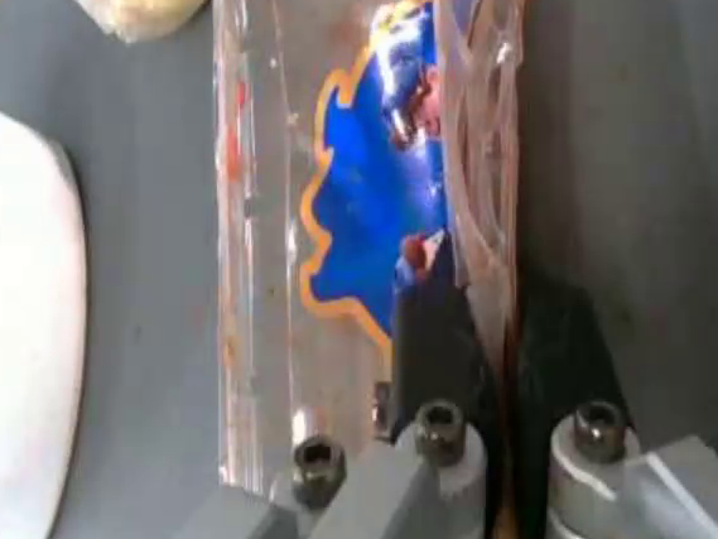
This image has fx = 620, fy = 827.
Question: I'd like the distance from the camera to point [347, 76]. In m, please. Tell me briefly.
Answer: About 0.148 m.

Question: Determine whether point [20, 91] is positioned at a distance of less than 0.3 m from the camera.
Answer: no

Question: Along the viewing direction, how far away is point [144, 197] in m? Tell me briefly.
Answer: Close to 0.265 m.

